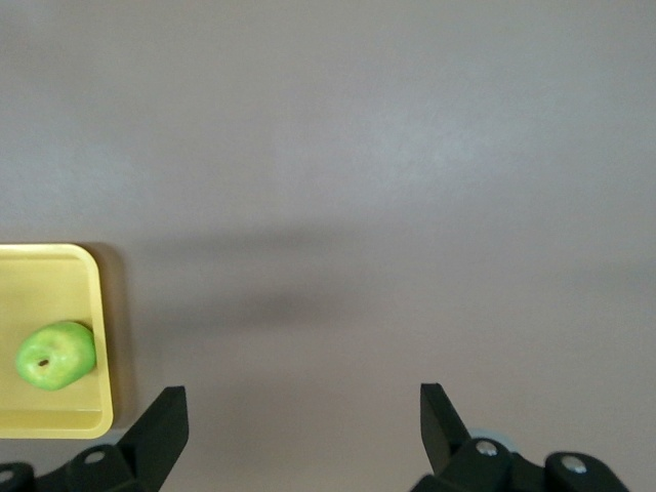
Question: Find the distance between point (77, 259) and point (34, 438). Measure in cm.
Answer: About 25.2 cm.

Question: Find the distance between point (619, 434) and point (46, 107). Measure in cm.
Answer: About 85.5 cm.

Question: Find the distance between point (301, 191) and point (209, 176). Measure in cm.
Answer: About 11.9 cm.

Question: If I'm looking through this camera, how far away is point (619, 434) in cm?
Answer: About 51.6 cm.

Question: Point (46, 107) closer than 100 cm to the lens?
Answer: Yes.

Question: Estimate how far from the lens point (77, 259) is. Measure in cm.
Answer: About 52.1 cm.

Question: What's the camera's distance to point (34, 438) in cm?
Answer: About 53.4 cm.

